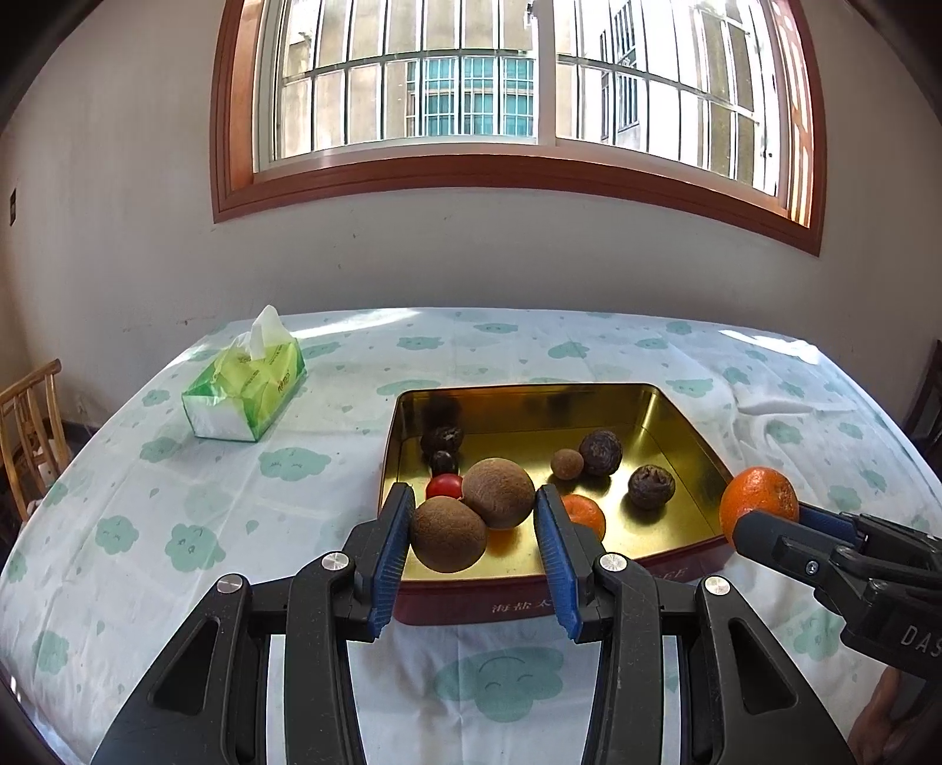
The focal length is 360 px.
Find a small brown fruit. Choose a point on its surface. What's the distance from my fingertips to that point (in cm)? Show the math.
Where the fingertips would meet: at (472, 493), depth ~ 13.1 cm
Small brown fruit: at (498, 489), depth ~ 11.4 cm
Ahead = object depth - fingertip depth = 11.4 - 13.1 = -1.7 cm
Right of the fingertips ~ 0.9 cm
Down from the fingertips ~ -0.5 cm
Straight-line distance = sqrt(ahead**2 + right**2 + down**2) = sqrt((-1.7)**2 + 0.9**2 + (-0.5)**2) = 2.0 cm
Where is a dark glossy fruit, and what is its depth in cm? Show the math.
Position in the image: (600, 447)
Edge pixels: (600, 429), (600, 476)
Span in the image = 476 - 429 = 47 px
Actual span ~ 3.7 cm
Depth = focal length * actual span / span in the image = 360 * 3.7 / 47 = 28.3 cm
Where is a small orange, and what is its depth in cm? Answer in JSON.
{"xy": [766, 489], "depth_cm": 10.7}
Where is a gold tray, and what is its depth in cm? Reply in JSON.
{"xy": [521, 423], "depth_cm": 32.5}
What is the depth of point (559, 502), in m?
0.107
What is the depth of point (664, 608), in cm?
6.4
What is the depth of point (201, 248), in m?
0.656
